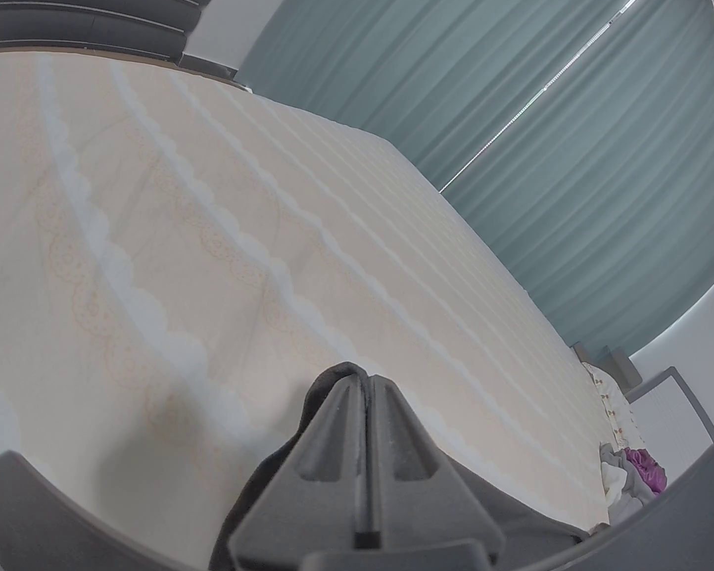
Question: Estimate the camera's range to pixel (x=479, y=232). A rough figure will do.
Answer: 1312 mm.

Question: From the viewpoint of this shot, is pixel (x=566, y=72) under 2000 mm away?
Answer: Yes.

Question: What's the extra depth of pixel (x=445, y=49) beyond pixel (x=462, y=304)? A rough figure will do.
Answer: 600 mm.

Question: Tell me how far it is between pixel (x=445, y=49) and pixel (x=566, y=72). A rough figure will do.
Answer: 655 mm.

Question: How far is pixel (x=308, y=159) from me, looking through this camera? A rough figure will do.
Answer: 308 mm.

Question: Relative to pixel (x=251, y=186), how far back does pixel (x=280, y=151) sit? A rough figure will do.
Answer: 72 mm.

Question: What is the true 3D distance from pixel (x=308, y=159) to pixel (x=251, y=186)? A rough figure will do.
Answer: 141 mm.

